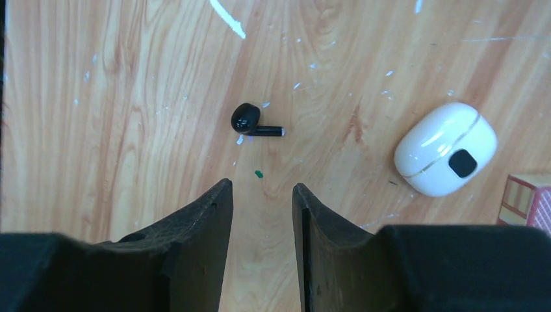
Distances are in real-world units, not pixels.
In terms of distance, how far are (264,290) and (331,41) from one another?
0.175 meters

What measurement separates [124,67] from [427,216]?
0.214 m

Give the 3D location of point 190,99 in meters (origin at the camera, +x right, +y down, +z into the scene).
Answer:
(-0.048, -0.032, 0.163)

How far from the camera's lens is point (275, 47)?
15.6 cm

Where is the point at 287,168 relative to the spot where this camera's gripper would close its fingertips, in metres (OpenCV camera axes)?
(0.015, -0.009, 0.028)

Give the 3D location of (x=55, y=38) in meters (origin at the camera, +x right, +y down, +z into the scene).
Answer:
(-0.119, -0.063, 0.151)

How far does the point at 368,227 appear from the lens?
0.191m

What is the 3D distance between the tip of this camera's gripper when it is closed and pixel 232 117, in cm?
4.3

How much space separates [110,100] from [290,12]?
11.4 centimetres

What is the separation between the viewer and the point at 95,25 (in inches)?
5.90

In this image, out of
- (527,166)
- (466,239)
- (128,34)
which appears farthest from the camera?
(527,166)

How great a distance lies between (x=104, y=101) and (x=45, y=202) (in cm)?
8.1

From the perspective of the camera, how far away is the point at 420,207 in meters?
0.188

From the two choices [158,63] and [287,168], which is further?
[287,168]

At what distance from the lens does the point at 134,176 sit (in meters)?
0.176

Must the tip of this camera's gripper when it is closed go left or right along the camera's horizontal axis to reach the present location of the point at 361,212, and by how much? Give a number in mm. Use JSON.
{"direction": "right", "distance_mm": 66}

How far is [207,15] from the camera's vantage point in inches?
5.92

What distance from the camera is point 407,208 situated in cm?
18.8

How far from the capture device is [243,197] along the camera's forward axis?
182 mm

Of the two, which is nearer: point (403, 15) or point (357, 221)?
point (403, 15)

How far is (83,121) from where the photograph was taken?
16.5cm

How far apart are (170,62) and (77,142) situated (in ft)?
0.250

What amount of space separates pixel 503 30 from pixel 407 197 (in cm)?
11.1

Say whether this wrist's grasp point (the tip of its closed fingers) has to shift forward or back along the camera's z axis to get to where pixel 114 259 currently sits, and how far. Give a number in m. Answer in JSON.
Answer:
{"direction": "back", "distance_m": 0.105}

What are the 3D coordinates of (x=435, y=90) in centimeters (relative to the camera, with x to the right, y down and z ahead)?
(9.7, -3.8, 16.5)

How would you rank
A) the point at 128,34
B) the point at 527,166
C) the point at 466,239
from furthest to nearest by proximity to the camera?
the point at 527,166, the point at 128,34, the point at 466,239

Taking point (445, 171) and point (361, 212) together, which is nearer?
point (445, 171)
